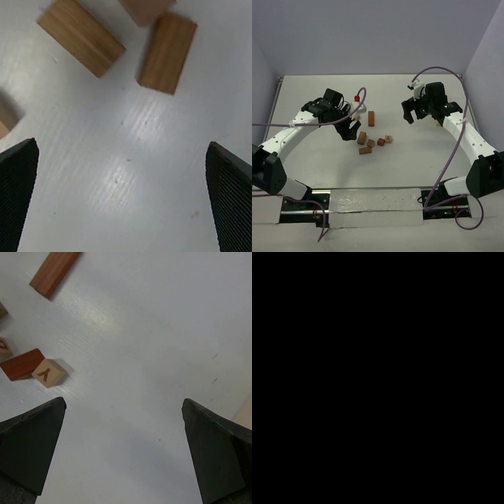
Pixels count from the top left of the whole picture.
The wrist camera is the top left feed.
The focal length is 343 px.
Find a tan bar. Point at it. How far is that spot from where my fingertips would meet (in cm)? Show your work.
Where the fingertips would meet: at (119, 148), depth ≈ 14.9 cm
Tan bar: at (80, 34), depth ≈ 24.0 cm
Ahead = object depth − fingertip depth = 24.0 − 14.9 = 9.1 cm
Right of the fingertips ≈ -3.1 cm
Down from the fingertips ≈ -6.9 cm
Straight-line distance = √(ahead² + right² + down²) = √(9.1² + (-3.1)² + (-6.9)²) = 11.8 cm
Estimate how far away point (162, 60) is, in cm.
26.6
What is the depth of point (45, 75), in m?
0.271
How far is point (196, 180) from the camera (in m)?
0.308
